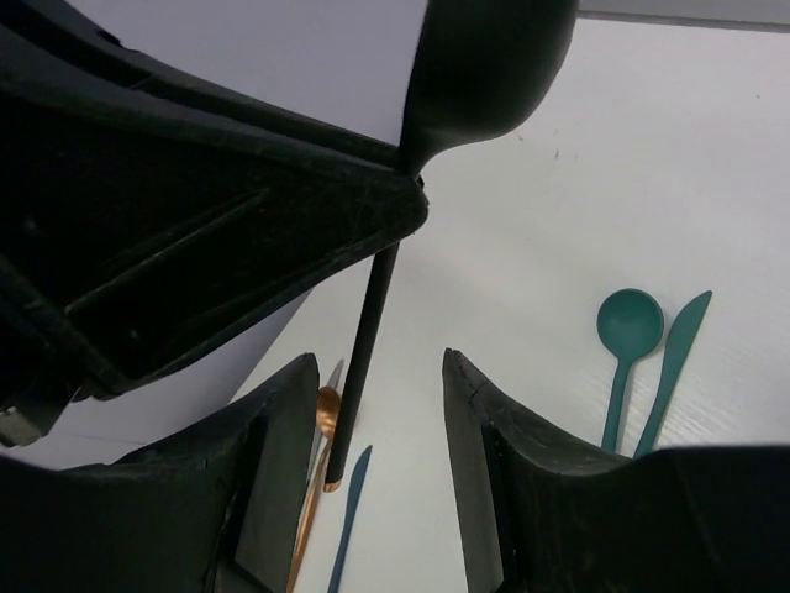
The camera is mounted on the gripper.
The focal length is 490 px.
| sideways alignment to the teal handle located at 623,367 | right 150 millimeters |
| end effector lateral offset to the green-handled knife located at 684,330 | right 180 millimeters |
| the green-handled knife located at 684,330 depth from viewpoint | 294 millimeters |
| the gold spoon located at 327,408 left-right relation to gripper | left |
